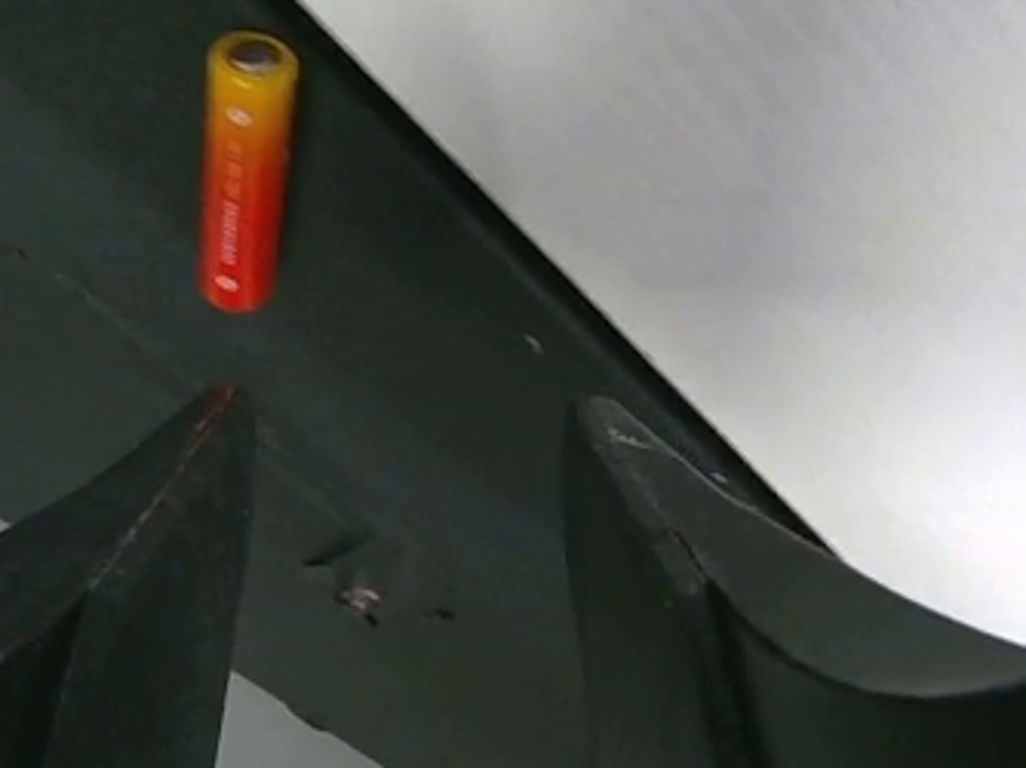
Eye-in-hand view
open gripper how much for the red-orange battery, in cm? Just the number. 1.0
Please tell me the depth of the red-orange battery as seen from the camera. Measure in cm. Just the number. 14.7
